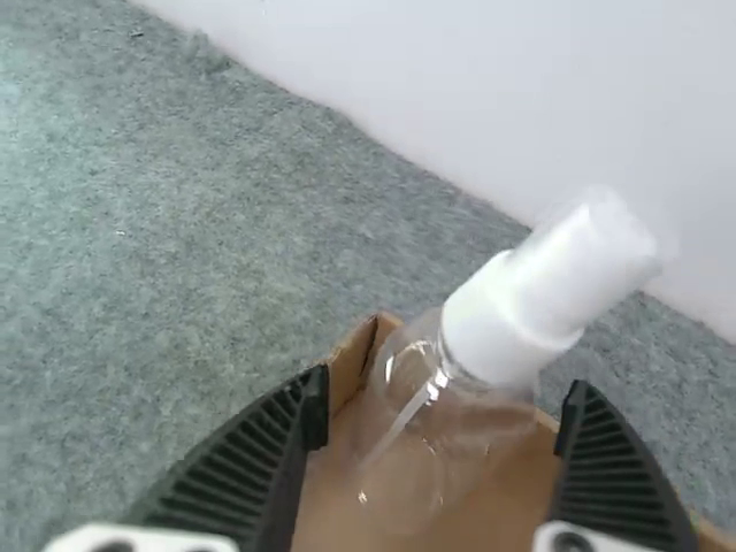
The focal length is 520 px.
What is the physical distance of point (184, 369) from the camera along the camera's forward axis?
0.21m

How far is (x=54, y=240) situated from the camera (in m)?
0.23

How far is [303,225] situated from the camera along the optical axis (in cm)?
26.0

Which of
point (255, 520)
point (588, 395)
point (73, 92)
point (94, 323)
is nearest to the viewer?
point (255, 520)

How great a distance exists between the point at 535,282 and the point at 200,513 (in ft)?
0.23

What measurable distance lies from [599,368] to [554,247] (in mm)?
176

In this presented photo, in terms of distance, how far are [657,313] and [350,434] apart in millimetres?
174

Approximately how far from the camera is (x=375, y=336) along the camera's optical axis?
18.5cm

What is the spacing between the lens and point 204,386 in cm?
20.7

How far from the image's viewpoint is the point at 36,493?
0.18m

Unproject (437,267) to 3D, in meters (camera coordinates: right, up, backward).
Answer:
(0.029, 0.005, -0.257)

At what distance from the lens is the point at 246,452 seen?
96 mm

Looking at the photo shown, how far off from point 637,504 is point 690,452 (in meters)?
0.17

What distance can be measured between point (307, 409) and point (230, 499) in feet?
0.10

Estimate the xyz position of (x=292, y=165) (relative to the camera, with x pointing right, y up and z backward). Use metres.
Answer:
(-0.047, 0.061, -0.282)

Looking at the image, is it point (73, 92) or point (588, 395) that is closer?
point (588, 395)

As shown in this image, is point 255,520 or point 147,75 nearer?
point 255,520

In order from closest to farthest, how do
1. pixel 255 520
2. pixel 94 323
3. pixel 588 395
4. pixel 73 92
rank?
pixel 255 520
pixel 588 395
pixel 94 323
pixel 73 92

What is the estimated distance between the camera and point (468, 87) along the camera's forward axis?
26.2cm

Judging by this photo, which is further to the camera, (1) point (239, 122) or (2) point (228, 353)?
(1) point (239, 122)

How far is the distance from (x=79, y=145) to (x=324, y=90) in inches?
5.33

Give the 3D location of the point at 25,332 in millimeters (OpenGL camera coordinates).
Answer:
(-142, -22, -209)

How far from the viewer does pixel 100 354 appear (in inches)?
8.20
